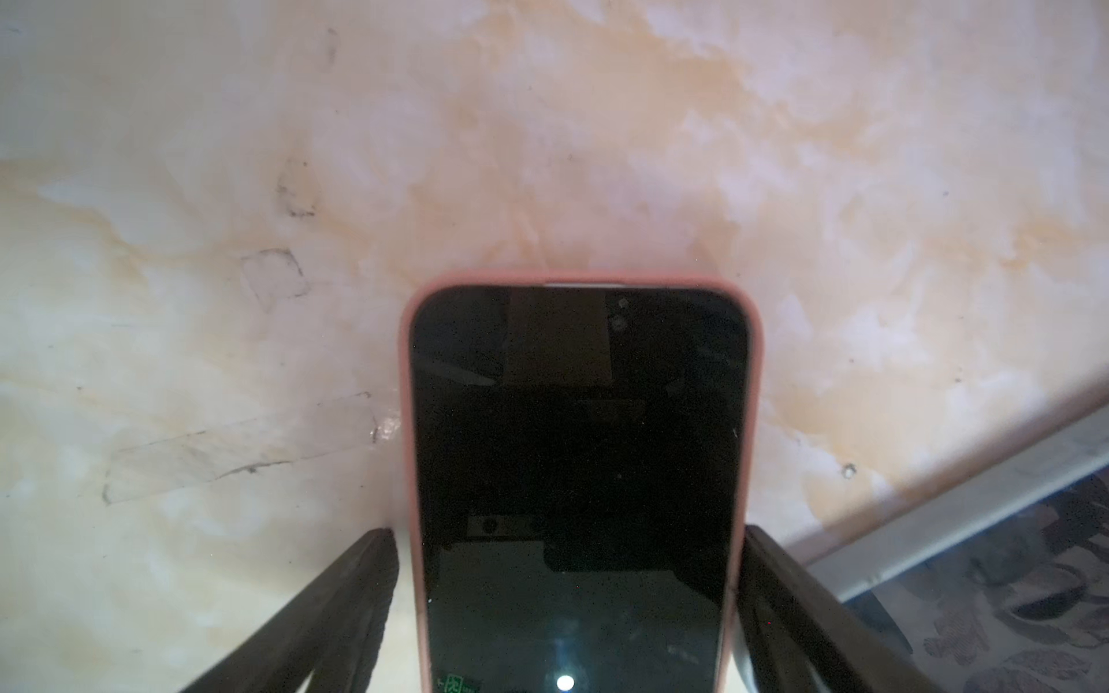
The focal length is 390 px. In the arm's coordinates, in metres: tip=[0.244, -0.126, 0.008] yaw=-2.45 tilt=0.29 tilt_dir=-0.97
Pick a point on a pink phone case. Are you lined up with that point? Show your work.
Pink phone case: pixel (405, 385)
Where the gripper would land: (557, 554)
Error right in the image: about -0.032 m
Error up in the image: about 0.041 m
Image right, in the arm's axes = (cos(yaw), sin(yaw)) = (cos(-2.45), sin(-2.45)) = (-0.770, -0.638)
Image up, in the arm's axes = (-sin(yaw), cos(yaw)) = (0.638, -0.770)
Move = error right * image right + error up * image up = -0.032 * (-0.770, -0.638) + 0.041 * (0.638, -0.770) = (0.051, -0.011) m
New position = tip + move = (0.244, -0.126) + (0.051, -0.011) = (0.295, -0.137) m
Distance to move = sqrt(0.051^2 + (-0.011)^2) = 0.052 m
Lined up (within 0.02 m)? 0.052 >= 0.02, so no
